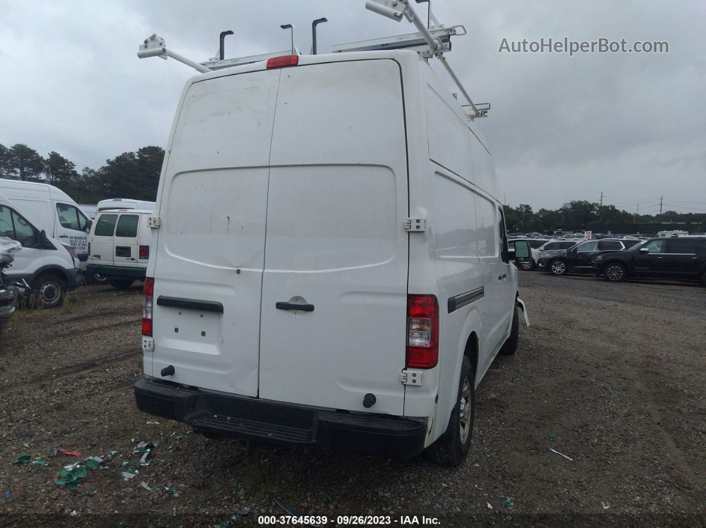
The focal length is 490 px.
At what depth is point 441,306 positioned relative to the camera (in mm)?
2801

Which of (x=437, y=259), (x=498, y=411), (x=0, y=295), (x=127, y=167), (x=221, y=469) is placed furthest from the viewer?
(x=127, y=167)

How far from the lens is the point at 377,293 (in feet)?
9.08

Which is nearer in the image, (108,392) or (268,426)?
(268,426)

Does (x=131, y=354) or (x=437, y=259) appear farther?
(x=131, y=354)

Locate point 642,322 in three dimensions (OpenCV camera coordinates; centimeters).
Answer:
(580, 117, 976)

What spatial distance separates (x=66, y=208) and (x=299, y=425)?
12180 mm

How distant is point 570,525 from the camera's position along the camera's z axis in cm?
299

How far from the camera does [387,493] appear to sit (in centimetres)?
325

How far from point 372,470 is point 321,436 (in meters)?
0.96

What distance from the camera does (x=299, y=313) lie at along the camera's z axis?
9.59 ft

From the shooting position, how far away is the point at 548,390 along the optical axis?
5469mm

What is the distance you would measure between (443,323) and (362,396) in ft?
2.07

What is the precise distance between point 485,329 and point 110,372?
4.27m

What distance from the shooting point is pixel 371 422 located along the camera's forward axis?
273 centimetres

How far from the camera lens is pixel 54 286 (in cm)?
977

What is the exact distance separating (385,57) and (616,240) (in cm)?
2110

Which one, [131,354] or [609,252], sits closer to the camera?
[131,354]

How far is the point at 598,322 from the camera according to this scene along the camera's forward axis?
31.8ft

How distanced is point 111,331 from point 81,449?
14.2 ft

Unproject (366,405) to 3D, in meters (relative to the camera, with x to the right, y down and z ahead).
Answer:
(0.08, 0.81, 2.77)

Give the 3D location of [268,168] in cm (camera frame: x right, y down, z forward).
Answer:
(-54, -60, 308)

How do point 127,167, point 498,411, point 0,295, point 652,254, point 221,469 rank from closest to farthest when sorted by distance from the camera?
1. point 221,469
2. point 498,411
3. point 0,295
4. point 652,254
5. point 127,167
